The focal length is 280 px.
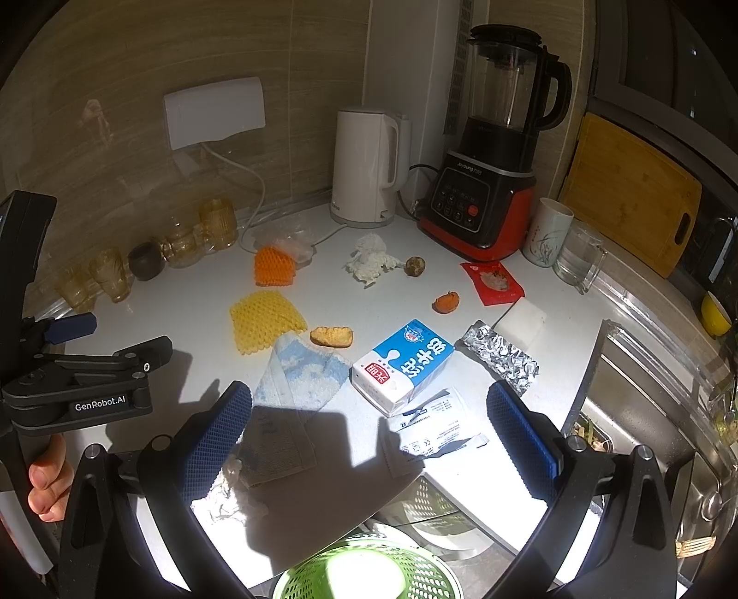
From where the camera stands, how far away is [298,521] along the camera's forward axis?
0.201 meters

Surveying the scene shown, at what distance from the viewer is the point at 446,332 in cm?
39.1

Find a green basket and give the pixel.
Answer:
[365,572]

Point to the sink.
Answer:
(646,415)

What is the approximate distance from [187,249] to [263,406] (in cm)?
36.0

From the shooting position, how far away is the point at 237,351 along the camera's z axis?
13.52 inches

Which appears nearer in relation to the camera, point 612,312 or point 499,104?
point 499,104

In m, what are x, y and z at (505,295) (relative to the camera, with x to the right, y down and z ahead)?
(0.236, -0.015, 0.446)

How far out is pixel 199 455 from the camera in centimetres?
6.5

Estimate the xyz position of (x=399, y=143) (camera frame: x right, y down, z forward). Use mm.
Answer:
(56, -281, 442)

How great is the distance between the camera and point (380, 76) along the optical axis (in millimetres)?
504

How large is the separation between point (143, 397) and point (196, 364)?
24.4 cm

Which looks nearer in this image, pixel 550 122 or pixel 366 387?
pixel 366 387

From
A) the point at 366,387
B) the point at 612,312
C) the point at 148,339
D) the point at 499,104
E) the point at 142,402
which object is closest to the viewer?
the point at 142,402

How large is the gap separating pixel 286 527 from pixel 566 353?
1.468ft

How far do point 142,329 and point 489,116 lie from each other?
2.319 ft

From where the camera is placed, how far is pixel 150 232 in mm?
433

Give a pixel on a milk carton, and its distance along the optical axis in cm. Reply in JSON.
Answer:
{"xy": [406, 369], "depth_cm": 29.2}

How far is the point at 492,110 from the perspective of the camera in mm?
397

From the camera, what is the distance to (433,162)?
584 millimetres
